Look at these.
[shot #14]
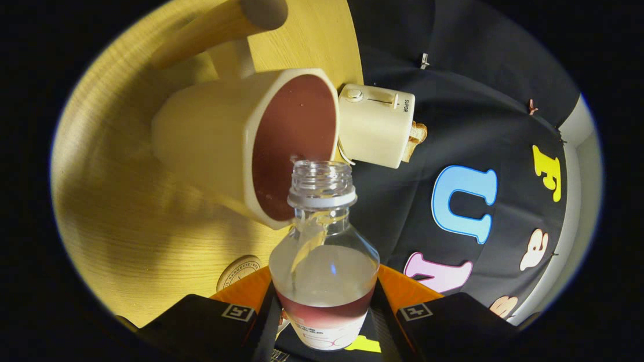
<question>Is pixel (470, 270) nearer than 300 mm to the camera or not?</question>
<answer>No</answer>
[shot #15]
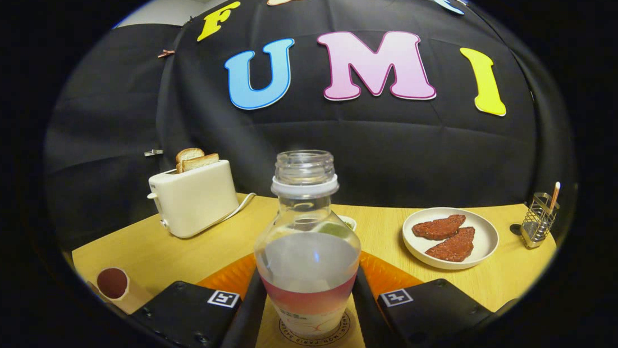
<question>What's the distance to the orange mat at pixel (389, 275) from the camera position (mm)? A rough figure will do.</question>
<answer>91</answer>
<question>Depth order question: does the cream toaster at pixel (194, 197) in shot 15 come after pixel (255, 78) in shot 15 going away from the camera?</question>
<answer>No</answer>
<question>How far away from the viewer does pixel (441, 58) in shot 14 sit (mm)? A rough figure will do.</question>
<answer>601</answer>
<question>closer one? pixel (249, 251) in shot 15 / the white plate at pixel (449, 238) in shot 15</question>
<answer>white plate at pixel (449, 238) in shot 15</answer>
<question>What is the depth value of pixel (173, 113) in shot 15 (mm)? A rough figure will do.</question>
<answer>749</answer>
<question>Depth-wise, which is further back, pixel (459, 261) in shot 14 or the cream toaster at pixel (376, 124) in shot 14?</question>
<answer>pixel (459, 261) in shot 14</answer>
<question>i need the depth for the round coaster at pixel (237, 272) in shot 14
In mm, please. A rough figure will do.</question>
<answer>196</answer>
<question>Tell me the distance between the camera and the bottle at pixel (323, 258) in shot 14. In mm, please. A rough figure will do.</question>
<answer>84</answer>
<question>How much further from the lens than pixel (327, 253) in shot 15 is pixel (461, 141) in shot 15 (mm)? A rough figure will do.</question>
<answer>306</answer>
